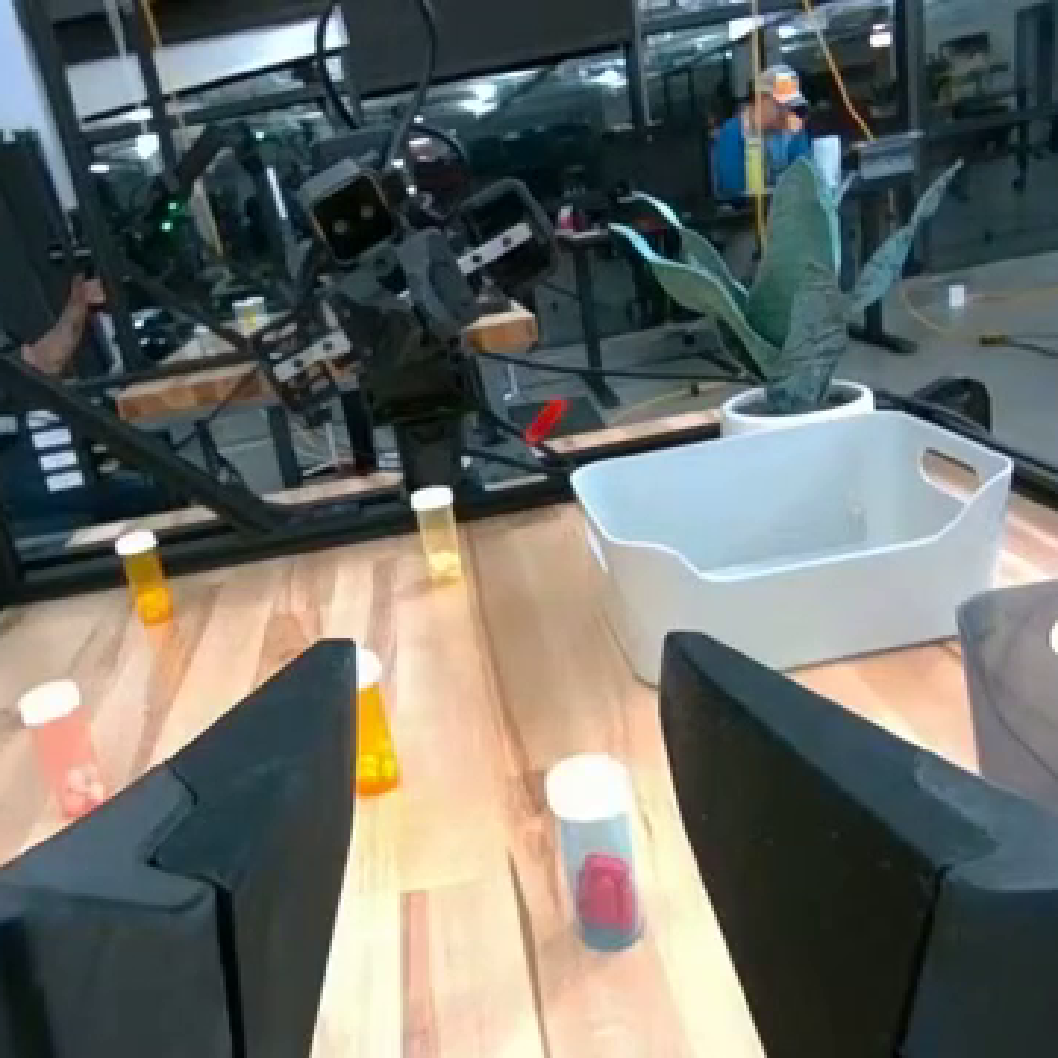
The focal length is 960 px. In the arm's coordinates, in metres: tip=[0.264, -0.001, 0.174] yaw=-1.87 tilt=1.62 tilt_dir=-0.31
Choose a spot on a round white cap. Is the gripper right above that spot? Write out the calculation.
Round white cap: pixel (592, 789)
Spot straight below the gripper: below the picture
Gap right in the picture ≈ 0.018 m
Gap up in the picture ≈ 0.169 m
Picture right, in the arm's axes = (cos(yaw), sin(yaw)) = (cos(-1.87), sin(-1.87)) = (-0.295, -0.956)
Picture up, in the arm's axes = (-sin(yaw), cos(yaw)) = (0.956, -0.295)
Move = gap right * picture right + gap up * picture up = 0.018 * (-0.295, -0.956) + 0.169 * (0.956, -0.295) = (0.156, -0.067) m
Goal = tip + move = (0.264, -0.001) + (0.156, -0.067) = (0.420, -0.068) m
Length of the move = sqrt(0.156^2 + (-0.067)^2) = 0.170 m
Lined up (within 0.02 m)? 0.170 >= 0.02, so no
